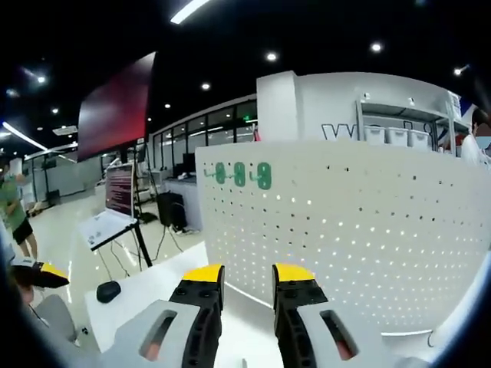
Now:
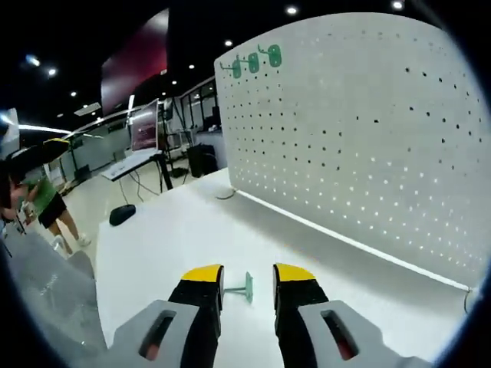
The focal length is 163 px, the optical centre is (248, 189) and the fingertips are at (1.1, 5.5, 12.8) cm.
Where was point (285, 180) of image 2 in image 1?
[263, 275]
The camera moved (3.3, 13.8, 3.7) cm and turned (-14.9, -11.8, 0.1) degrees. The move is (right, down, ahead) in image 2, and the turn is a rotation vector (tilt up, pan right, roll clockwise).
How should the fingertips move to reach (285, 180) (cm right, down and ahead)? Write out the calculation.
In image 1: (263, 275)
Lens distortion: too large to triangulate
Depth ≈ 30.6 cm
Right of the camera ≈ 7.1 cm
Down from the camera ≈ -1.7 cm
From the fingertips = (right, down, depth) − fingertips = (7.1, -1.7, 30.6) − (1.1, 5.5, 12.8) = (6.0, -7.2, 17.8) cm
Between the fingers? no
